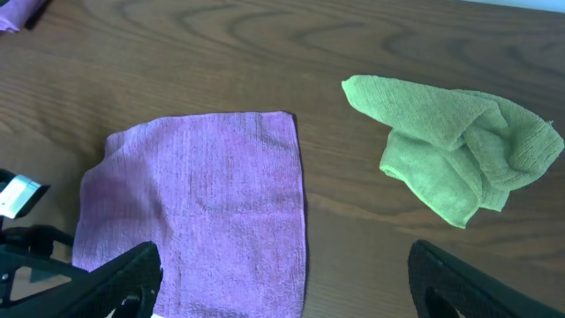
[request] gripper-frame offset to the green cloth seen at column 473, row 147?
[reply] Right: 22.6 cm, then down: 5.6 cm, then forward: 23.8 cm
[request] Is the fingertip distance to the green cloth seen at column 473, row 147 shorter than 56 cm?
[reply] Yes
